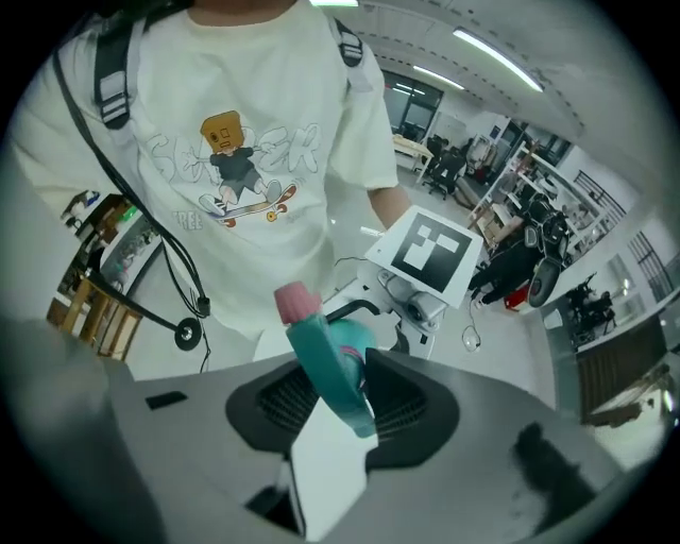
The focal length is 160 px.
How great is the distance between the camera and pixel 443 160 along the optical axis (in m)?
2.948

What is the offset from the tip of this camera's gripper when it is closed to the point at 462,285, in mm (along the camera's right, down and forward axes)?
(107, -43, 11)

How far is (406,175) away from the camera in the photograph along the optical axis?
12.369ft

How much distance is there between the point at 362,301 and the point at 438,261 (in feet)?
0.352

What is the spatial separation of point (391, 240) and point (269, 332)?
544 mm

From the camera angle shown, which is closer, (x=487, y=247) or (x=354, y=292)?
(x=354, y=292)

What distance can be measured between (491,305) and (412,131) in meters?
5.741

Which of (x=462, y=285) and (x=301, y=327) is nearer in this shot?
(x=301, y=327)

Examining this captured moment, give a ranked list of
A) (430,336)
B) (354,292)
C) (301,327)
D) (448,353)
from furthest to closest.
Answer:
(448,353) → (354,292) → (430,336) → (301,327)

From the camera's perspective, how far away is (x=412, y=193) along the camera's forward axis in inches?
124.50

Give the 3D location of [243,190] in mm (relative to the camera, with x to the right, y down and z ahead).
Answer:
(-144, -119, 193)

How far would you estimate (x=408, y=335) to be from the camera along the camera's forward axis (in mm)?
163

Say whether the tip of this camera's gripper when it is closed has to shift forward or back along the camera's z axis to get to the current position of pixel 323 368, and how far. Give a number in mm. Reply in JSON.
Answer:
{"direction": "back", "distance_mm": 35}

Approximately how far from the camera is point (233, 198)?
0.191 meters

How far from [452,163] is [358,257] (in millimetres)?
3560

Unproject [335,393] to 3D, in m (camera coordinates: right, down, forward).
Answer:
(-0.005, 0.063, 0.073)

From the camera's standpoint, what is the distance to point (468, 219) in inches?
123.14

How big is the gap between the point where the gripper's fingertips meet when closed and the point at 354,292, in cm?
10.2

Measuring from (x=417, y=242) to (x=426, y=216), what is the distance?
0.025 m

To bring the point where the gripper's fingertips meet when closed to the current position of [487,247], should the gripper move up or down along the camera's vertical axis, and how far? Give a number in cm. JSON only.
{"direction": "up", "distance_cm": 59.8}

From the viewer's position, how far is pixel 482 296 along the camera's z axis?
1.855 m

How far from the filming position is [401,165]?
424.8cm

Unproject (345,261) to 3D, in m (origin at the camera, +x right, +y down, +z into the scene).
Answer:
(0.015, -0.130, 1.747)

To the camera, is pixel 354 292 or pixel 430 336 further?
pixel 354 292

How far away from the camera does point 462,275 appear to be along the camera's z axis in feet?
0.386

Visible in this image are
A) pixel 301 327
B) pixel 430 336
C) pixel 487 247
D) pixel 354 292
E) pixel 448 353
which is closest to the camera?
pixel 301 327
